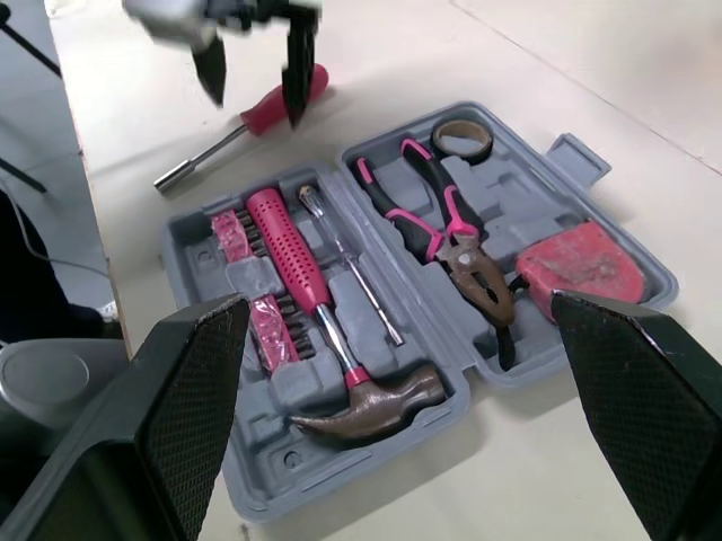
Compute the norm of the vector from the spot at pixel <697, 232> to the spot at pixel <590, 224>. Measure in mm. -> 69
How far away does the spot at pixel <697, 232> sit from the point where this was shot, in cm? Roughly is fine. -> 26
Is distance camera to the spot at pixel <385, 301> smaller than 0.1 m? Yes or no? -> no
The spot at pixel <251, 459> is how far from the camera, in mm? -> 215
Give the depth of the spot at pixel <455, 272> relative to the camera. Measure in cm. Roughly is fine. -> 26
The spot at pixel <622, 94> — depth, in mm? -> 349
